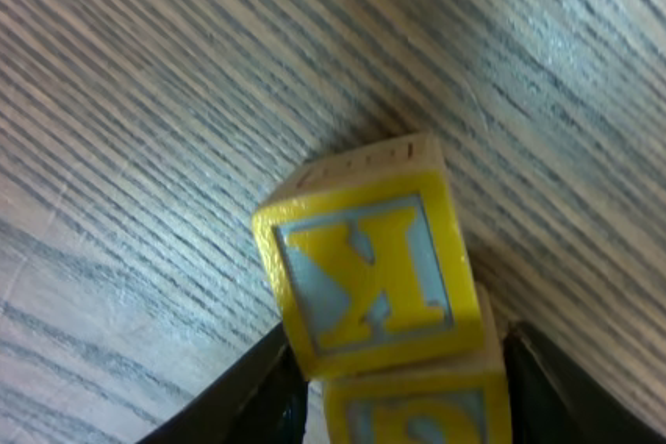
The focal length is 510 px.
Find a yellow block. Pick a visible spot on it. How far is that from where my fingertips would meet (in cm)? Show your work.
Where the fingertips would meet: at (402, 347), depth: about 9.5 cm
Yellow block: at (354, 224), depth: about 7.5 cm
Forward = object depth - fingertip depth = 7.5 - 9.5 = -2.0 cm
Right of the fingertips: about -0.7 cm
Down from the fingertips: about -2.6 cm
Total distance = sqrt(forward^2 + right^2 + down^2) = sqrt((-2.0)^2 + (-0.7)^2 + (-2.6)^2) = 3.4 cm
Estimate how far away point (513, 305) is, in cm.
10.8
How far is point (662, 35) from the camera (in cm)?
9.5
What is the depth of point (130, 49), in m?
0.099
